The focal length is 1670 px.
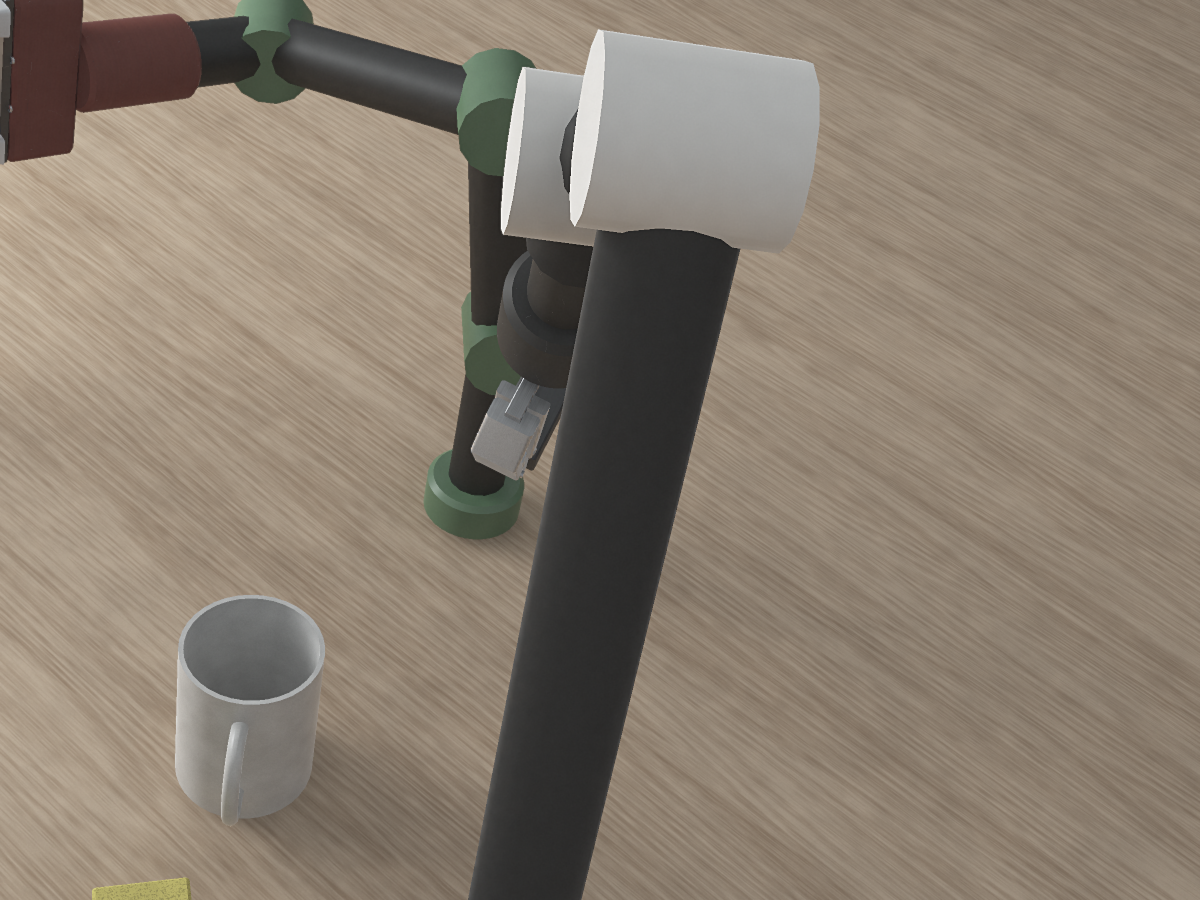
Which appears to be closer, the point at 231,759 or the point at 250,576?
the point at 231,759

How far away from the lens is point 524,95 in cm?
66.3

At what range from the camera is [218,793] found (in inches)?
40.65

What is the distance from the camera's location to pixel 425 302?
58.17 inches

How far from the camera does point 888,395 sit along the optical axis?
1502 mm

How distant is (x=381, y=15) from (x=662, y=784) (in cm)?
105.0

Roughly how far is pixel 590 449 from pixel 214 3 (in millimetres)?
1326

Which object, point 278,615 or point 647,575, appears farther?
point 278,615

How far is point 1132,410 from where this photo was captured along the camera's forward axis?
155.4 cm

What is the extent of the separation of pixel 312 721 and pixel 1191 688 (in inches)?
27.15

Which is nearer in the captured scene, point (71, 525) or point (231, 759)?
point (231, 759)

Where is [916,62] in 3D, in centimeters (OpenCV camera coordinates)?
(38.2, -46.7, 200.7)

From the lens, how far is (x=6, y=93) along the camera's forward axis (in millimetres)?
1039

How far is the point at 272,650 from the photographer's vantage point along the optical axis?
1067 mm

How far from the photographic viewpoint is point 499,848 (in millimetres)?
755

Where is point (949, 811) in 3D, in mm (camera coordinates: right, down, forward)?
(243, 251, 1158)

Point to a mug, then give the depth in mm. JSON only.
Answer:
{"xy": [247, 732], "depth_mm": 985}

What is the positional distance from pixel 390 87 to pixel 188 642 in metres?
0.376
